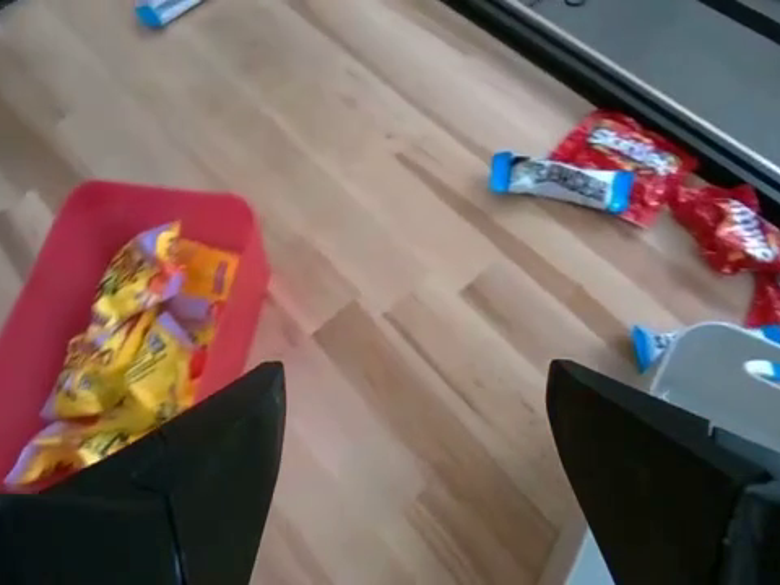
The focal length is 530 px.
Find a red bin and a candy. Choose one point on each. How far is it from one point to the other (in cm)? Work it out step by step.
Red bin: pixel (109, 212), depth ≈ 34.2 cm
Candy: pixel (608, 145), depth ≈ 37.0 cm
Offset in the image plane ≈ 34.3 cm
Depth offset = 37.0 - 34.2 = 2.8 cm
Straight-line distance = √(offset in the image plane² + depth offset²) = √(34.3² + 2.8²) = 34.4 cm
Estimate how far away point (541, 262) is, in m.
0.351
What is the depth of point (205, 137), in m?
0.420
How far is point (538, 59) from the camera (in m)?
0.416
